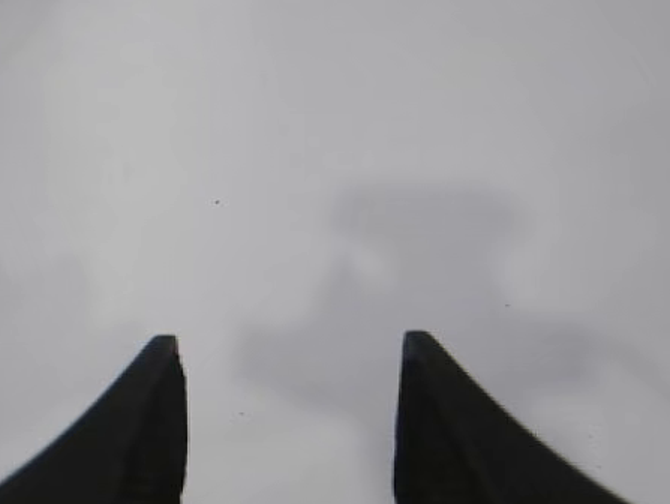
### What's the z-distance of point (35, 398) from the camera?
~34.6 centimetres

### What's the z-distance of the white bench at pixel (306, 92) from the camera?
~46.5 centimetres

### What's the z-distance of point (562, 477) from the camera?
~8.0 centimetres

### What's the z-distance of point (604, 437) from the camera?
~34.5 centimetres

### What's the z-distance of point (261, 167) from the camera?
~42.9 centimetres

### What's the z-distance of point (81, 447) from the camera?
~8.3 centimetres

